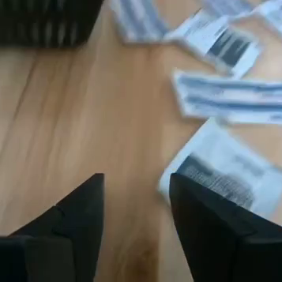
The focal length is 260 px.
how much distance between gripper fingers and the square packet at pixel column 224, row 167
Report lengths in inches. 1.9 inches.
